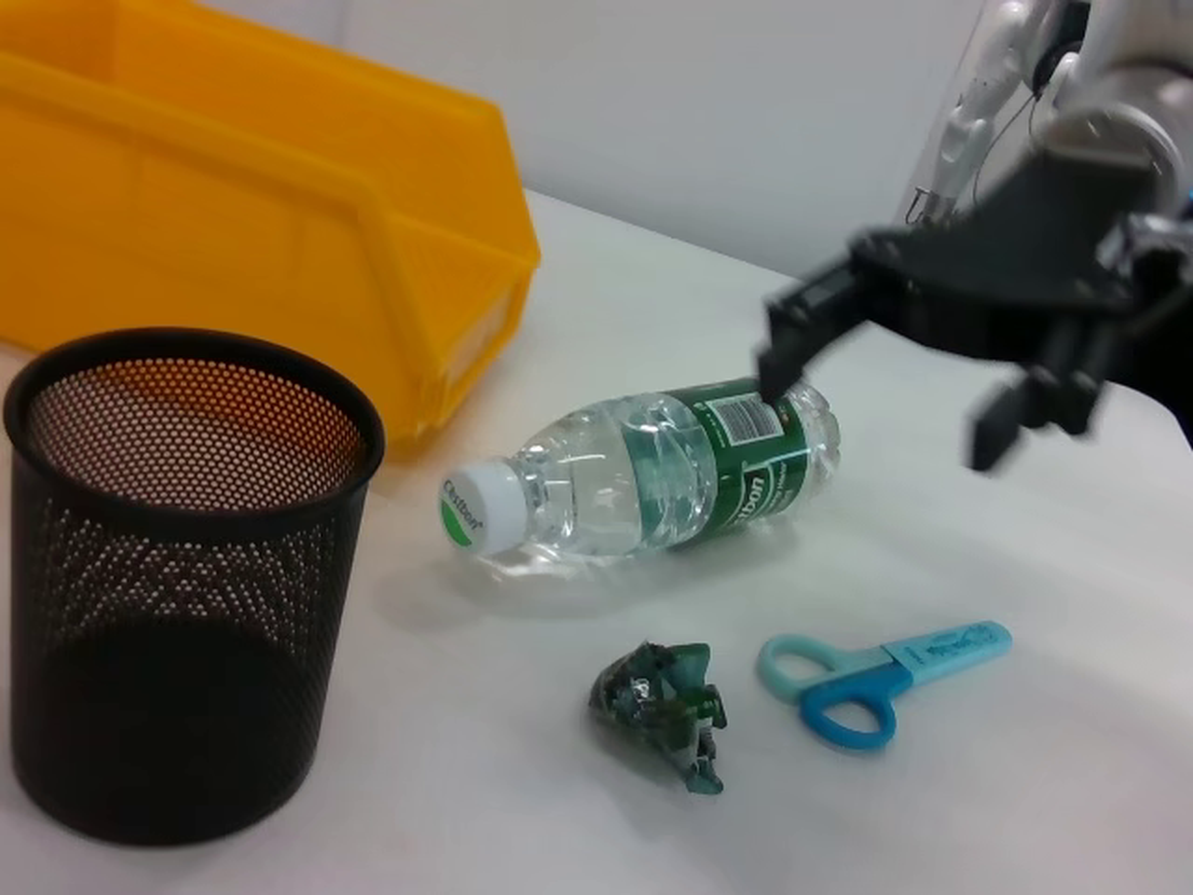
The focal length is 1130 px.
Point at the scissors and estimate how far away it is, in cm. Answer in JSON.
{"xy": [871, 675], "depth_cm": 39.9}
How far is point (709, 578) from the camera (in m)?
0.44
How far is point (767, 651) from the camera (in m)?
0.40
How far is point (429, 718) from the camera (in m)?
0.34
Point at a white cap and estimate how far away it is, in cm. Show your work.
Pixel: (481, 502)
Endpoints: (470, 464), (496, 552)
Size in the image = sqrt((496 - 470)^2 + (552 - 464)^2) = 92 px
Real size: about 3.1 cm
Depth = focal length * real size / size in the image = 1130 * 3.1 / 92 = 38.1 cm
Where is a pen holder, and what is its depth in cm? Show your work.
Pixel: (192, 465)
Endpoints: (193, 330), (193, 841)
Size in the image = 841 - 330 = 511 px
Real size: about 12.7 cm
Depth = focal length * real size / size in the image = 1130 * 12.7 / 511 = 28.1 cm
